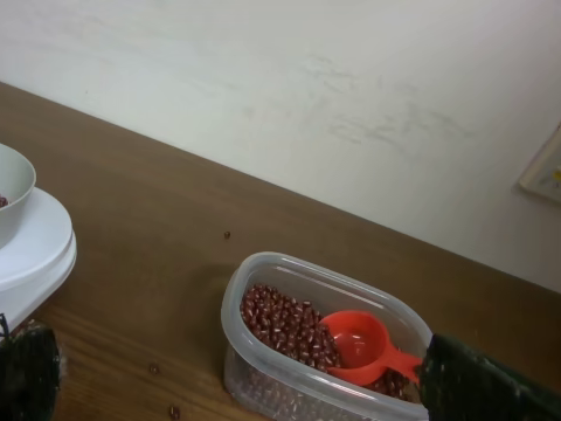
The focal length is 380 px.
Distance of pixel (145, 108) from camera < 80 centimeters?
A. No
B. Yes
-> B. Yes
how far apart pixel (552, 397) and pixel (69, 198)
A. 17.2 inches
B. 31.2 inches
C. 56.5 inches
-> A. 17.2 inches
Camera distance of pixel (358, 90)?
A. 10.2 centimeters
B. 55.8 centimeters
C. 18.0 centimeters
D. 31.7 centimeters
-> B. 55.8 centimeters
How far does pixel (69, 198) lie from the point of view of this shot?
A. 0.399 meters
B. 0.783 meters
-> A. 0.399 meters
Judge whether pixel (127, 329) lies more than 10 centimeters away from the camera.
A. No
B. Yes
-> B. Yes
